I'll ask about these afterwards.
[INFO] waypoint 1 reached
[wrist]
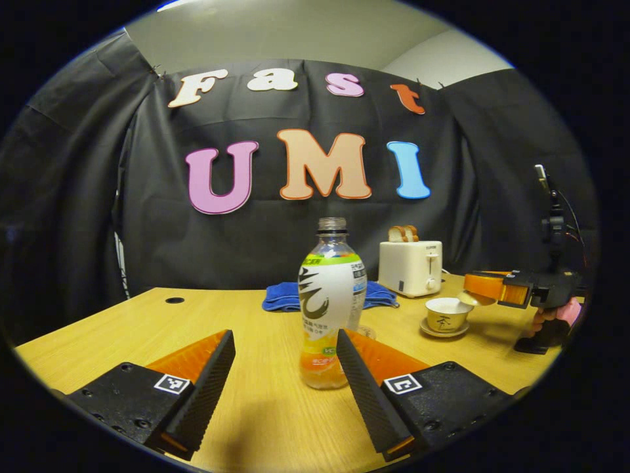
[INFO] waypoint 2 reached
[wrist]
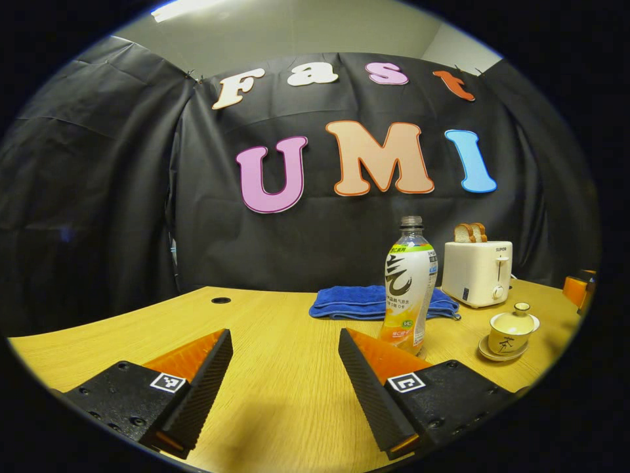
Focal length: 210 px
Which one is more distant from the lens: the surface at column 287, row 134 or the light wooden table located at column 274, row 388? The surface at column 287, row 134
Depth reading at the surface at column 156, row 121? Approximately 60 cm
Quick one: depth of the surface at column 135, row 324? Approximately 28 cm
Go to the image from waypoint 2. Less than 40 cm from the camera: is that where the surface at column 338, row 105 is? No
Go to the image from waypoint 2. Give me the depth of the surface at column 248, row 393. Approximately 16 cm
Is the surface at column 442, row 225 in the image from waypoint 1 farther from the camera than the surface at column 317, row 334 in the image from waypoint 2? Yes
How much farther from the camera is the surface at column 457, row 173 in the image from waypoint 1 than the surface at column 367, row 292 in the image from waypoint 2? 35 cm
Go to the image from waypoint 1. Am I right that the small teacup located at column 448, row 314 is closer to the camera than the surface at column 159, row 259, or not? Yes
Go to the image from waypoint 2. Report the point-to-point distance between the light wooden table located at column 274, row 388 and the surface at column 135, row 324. Approximately 34 cm
